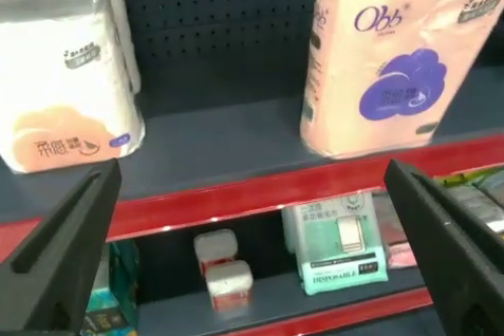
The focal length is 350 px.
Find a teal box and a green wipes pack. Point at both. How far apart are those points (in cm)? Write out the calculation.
Teal box: at (110, 319), depth ~ 57.4 cm
Green wipes pack: at (333, 238), depth ~ 70.4 cm
Difference across the image ~ 42.5 cm
Depth difference = 70.4 - 57.4 = 13.0 cm
Straight-line distance = sqrt(difference across the image**2 + depth difference**2) = sqrt(42.5**2 + 13.0**2) = 44.4 cm
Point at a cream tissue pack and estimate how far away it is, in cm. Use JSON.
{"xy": [21, 44], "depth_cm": 29.8}
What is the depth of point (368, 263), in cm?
69.8
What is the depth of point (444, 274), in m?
0.09
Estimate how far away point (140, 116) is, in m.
0.41
